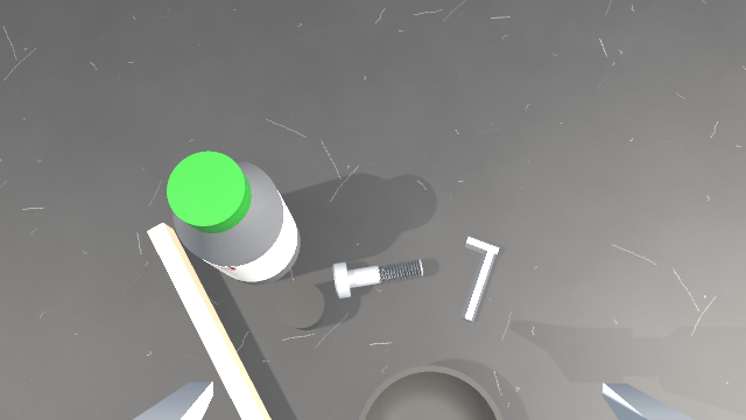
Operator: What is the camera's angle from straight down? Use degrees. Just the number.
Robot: 14
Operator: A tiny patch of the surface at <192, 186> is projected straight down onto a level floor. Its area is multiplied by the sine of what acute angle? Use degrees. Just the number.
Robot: 90
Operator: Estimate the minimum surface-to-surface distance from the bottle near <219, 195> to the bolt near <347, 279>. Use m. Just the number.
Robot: 0.021
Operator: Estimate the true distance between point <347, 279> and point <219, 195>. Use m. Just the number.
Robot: 0.105
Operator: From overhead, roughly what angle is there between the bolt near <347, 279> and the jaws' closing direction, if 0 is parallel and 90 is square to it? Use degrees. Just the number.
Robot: 9
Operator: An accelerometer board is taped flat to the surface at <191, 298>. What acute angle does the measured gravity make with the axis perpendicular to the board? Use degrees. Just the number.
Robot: 0
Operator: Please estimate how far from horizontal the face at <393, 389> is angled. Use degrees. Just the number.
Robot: 57
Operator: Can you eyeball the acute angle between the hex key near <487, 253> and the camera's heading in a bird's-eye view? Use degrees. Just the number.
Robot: 20
